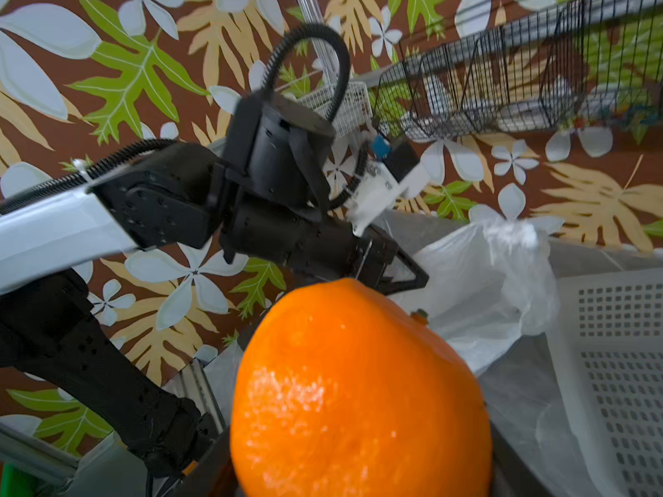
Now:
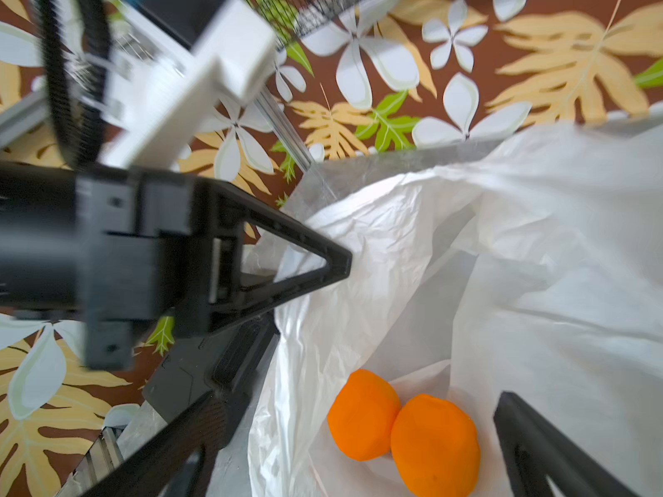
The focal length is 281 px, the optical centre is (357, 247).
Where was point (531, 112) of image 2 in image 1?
[564, 225]
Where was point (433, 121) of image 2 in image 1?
[486, 208]
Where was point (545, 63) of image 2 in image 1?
[577, 196]
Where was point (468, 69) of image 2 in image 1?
[521, 182]
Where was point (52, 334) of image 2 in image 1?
[191, 281]
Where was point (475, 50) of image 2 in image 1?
[527, 173]
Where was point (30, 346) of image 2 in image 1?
[178, 284]
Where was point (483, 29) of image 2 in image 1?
[536, 162]
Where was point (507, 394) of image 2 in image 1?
moved
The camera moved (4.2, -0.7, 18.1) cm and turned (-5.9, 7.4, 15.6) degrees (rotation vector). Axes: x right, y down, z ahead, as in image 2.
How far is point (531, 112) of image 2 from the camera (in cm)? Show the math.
In image 1: (564, 225)
Lens distortion: small, but non-square pixels can throw off triangulation
Depth ≈ 47.1 cm
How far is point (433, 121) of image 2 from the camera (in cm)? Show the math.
In image 1: (486, 208)
Lens distortion: small, but non-square pixels can throw off triangulation
Depth ≈ 56.9 cm
